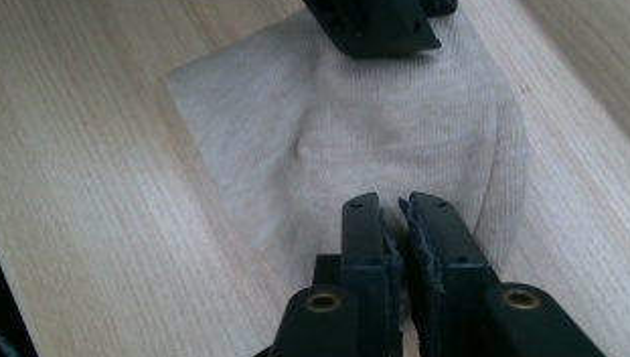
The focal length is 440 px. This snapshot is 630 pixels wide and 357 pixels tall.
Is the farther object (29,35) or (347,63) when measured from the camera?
(29,35)

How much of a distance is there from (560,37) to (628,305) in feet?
0.269

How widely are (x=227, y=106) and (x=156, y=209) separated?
3.7 centimetres

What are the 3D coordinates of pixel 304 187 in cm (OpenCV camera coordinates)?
(-0.2, 0.2, 10.6)

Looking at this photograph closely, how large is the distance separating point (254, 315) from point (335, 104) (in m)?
0.062

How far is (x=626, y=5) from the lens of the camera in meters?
0.133

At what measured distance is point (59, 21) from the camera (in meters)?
0.155

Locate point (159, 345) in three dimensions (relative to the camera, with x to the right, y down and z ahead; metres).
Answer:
(-0.042, 0.046, 0.123)

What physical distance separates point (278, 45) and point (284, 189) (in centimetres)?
5.0

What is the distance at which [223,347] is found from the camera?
4.75 inches

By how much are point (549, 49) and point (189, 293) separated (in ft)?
0.427

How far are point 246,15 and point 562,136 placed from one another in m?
0.106

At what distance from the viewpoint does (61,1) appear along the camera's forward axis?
15.7 centimetres

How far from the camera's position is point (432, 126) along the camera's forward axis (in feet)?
0.318

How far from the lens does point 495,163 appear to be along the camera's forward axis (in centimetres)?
9.5

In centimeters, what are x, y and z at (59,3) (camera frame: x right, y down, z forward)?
(-8.4, -5.8, 15.7)

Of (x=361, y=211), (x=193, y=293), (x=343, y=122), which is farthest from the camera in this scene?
(x=193, y=293)

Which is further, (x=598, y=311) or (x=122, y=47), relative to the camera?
(x=122, y=47)

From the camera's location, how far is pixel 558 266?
115 mm

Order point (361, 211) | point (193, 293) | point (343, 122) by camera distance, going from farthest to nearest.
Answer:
1. point (193, 293)
2. point (343, 122)
3. point (361, 211)

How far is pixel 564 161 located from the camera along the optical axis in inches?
4.83

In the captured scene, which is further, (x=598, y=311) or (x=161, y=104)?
(x=161, y=104)

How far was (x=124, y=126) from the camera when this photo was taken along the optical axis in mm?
142
